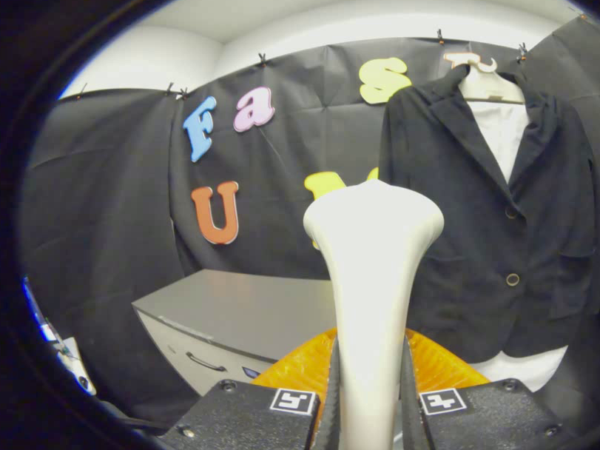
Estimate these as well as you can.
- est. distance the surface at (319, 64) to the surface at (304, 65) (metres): 0.061
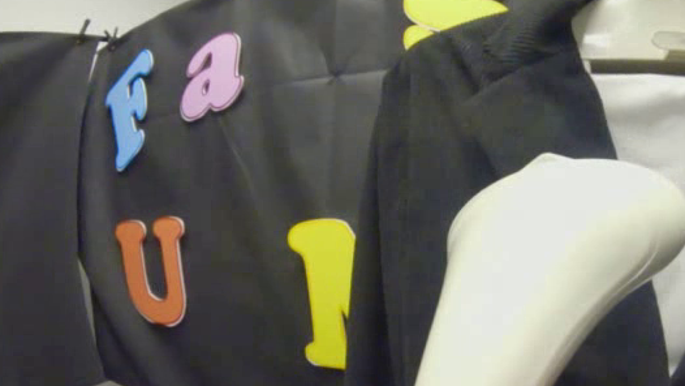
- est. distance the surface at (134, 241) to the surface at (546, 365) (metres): 1.057
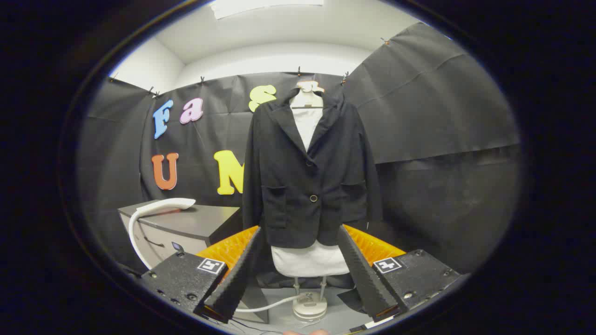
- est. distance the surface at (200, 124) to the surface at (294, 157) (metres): 0.815
